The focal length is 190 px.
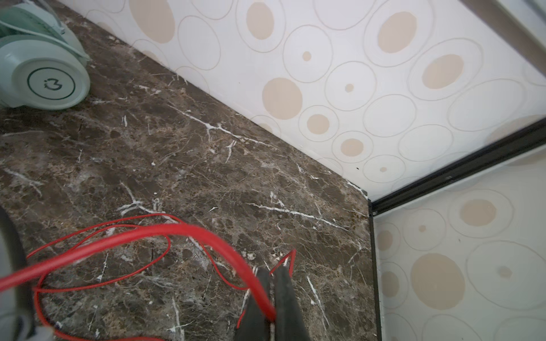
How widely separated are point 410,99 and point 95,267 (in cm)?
60.4

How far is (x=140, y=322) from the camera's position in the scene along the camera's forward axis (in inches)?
9.93

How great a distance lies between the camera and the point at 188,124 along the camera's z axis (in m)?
0.436

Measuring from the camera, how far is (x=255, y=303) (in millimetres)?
69

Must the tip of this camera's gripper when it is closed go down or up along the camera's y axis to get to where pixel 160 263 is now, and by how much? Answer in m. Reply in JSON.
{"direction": "down", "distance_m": 0.086}

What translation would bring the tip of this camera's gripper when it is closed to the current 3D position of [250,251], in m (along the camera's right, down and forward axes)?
(-0.040, 0.096, 0.264)

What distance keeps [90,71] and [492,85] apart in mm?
775

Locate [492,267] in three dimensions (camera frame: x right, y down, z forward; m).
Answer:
(0.397, 0.167, 0.344)

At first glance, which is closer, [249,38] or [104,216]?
[104,216]

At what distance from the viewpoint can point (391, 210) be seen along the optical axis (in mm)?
585

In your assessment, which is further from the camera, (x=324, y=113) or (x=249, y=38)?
(x=324, y=113)

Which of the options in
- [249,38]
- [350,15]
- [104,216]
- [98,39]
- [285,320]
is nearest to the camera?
[285,320]

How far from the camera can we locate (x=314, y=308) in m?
0.359

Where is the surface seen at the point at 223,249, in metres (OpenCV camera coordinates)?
(-0.018, 0.028, 0.071)

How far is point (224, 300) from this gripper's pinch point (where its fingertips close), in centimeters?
26.7

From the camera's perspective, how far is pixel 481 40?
308mm

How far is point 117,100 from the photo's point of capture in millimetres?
389

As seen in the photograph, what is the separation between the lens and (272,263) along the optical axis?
0.366 metres

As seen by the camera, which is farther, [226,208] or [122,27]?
[122,27]

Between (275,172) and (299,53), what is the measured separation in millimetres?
252

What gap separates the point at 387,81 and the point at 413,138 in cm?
15.4

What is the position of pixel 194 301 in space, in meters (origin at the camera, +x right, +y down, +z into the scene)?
(-0.117, 0.187, 0.287)

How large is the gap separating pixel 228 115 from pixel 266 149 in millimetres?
130

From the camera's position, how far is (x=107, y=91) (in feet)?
1.280

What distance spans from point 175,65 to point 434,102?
59.8 centimetres

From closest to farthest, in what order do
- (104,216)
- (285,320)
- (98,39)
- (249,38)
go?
1. (285,320)
2. (104,216)
3. (249,38)
4. (98,39)

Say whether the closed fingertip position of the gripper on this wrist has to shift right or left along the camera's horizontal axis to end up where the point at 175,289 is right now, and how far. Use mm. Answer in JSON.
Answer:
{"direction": "left", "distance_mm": 144}
